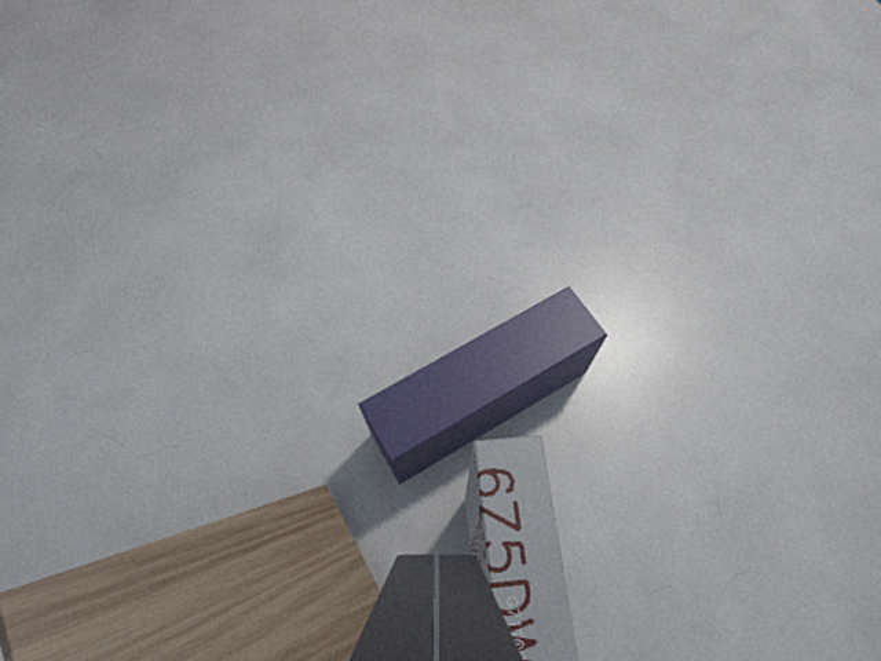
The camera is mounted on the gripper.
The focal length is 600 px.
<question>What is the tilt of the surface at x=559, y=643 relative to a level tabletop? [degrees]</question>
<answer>0</answer>
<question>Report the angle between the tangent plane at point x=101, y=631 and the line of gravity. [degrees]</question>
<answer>49</answer>
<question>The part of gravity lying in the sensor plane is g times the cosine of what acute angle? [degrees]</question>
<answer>65</answer>
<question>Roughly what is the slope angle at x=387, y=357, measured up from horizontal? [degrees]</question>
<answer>0</answer>
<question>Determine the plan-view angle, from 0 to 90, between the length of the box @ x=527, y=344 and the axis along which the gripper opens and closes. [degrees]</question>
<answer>31</answer>
